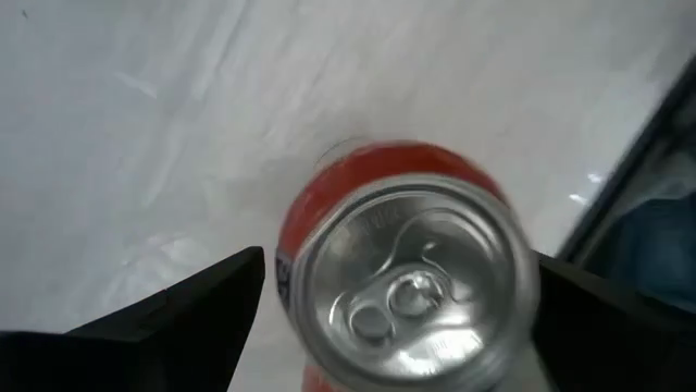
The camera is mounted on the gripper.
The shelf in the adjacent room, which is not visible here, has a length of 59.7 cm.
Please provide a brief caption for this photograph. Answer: Red can between dark gripper fingers
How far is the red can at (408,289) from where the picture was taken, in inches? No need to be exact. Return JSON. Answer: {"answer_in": 3}
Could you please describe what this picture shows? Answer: The picture shows a red beverage can with a silver top, viewed from above between two dark gripper fingers over a pale, glossy surface.
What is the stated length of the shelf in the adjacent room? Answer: 59.7 cm
